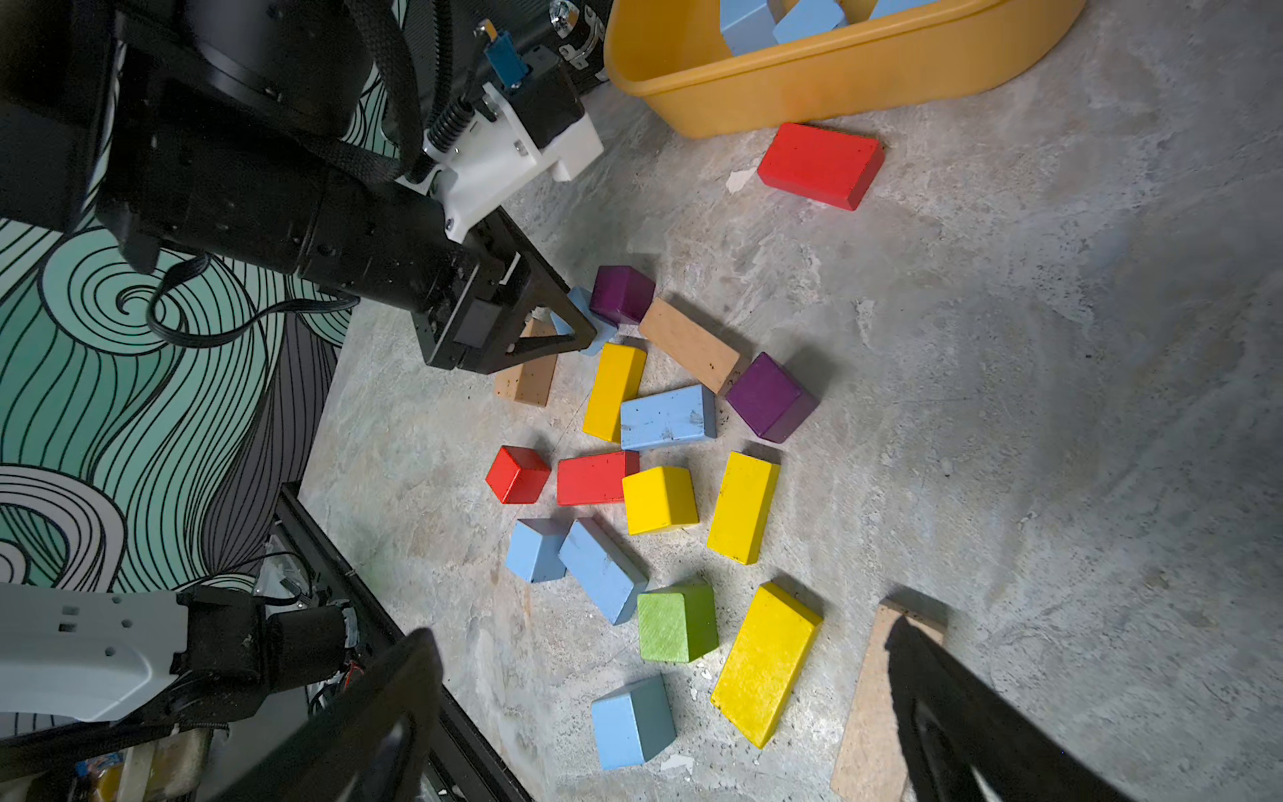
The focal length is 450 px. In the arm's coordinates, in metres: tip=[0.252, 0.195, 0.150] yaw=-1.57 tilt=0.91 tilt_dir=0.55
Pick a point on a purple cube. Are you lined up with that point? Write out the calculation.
Purple cube: pixel (772, 402)
Where the gripper would land if lowered vertically: (829, 587)
Error right in the picture ~ -0.011 m
Error up in the picture ~ 0.080 m
Picture right, in the arm's axes = (cos(yaw), sin(yaw)) = (cos(-1.57), sin(-1.57)) = (0.001, -1.000)
Picture up, in the arm's axes = (-sin(yaw), cos(yaw)) = (1.000, 0.001)
Move = error right * picture right + error up * picture up = -0.011 * (0.001, -1.000) + 0.080 * (1.000, 0.001) = (0.080, 0.011) m
Target = tip + move = (0.252, 0.195) + (0.080, 0.011) = (0.332, 0.206) m
Distance to move = sqrt(0.080**2 + 0.011**2) = 0.081 m
Lined up (within 0.02 m)? 0.081 >= 0.02, so no
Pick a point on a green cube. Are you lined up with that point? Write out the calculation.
Green cube: pixel (674, 611)
Where the gripper would land if lowered vertically: (829, 587)
Error right in the picture ~ -0.069 m
Error up in the picture ~ -0.012 m
Picture right, in the arm's axes = (cos(yaw), sin(yaw)) = (cos(-1.57), sin(-1.57)) = (0.001, -1.000)
Picture up, in the arm's axes = (-sin(yaw), cos(yaw)) = (1.000, 0.001)
Move = error right * picture right + error up * picture up = -0.069 * (0.001, -1.000) + (-0.012) * (1.000, 0.001) = (-0.012, 0.069) m
Target = tip + move = (0.252, 0.195) + (-0.012, 0.069) = (0.240, 0.264) m
Distance to move = sqrt((-0.012)**2 + 0.069**2) = 0.070 m
Lined up (within 0.02 m)? 0.070 >= 0.02, so no
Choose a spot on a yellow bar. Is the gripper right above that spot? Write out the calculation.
Yellow bar: pixel (621, 363)
Where the gripper would land if lowered vertically: (829, 587)
Error right in the picture ~ -0.114 m
Error up in the picture ~ 0.123 m
Picture right, in the arm's axes = (cos(yaw), sin(yaw)) = (cos(-1.57), sin(-1.57)) = (0.001, -1.000)
Picture up, in the arm's axes = (-sin(yaw), cos(yaw)) = (1.000, 0.001)
Move = error right * picture right + error up * picture up = -0.114 * (0.001, -1.000) + 0.123 * (1.000, 0.001) = (0.123, 0.114) m
Target = tip + move = (0.252, 0.195) + (0.123, 0.114) = (0.375, 0.309) m
Distance to move = sqrt(0.123**2 + 0.114**2) = 0.168 m
Lined up (within 0.02 m)? 0.168 >= 0.02, so no
